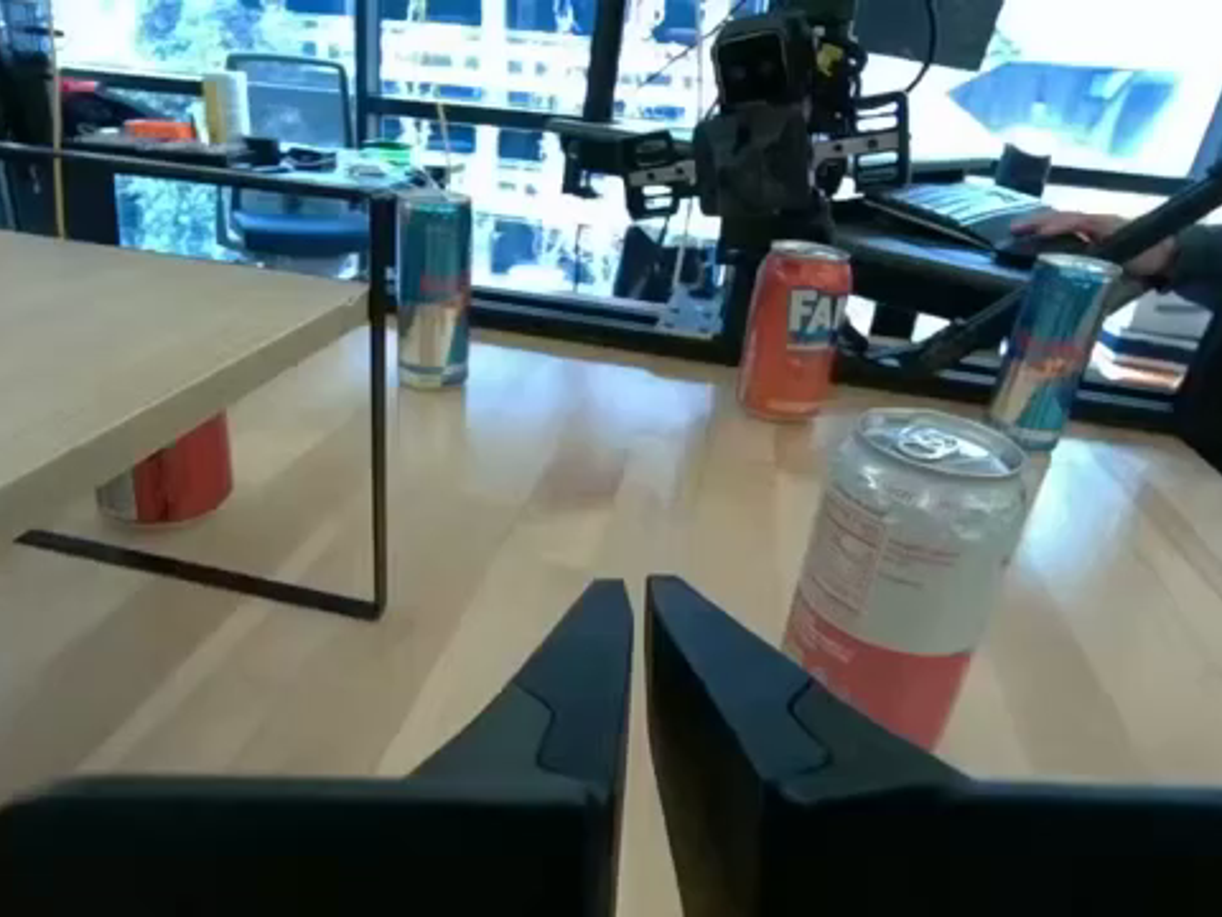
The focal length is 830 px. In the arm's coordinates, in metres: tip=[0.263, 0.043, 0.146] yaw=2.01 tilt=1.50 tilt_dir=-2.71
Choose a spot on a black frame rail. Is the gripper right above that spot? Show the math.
Black frame rail: at (240, 584)
Spot straight below the gripper: below the image
Offset right in the image ≈ -0.137 m
Offset up in the image ≈ 0.226 m
Image right, in the arm's axes = (cos(yaw), sin(yaw)) = (cos(2.01), sin(2.01)) = (-0.425, 0.905)
Image up, in the arm's axes = (-sin(yaw), cos(yaw)) = (-0.905, -0.425)
Move = offset right × image right + offset up × image up = -0.137 × (-0.425, 0.905) + 0.226 × (-0.905, -0.425) = (-0.146, -0.220) m
Goal = tip + move = (0.263, 0.043) + (-0.146, -0.220) = (0.117, -0.177) m
Distance to move = √((-0.146)² + (-0.220)²) = 0.264 m
Lined up (within 0.02 m)? 0.264 ≥ 0.02, so no
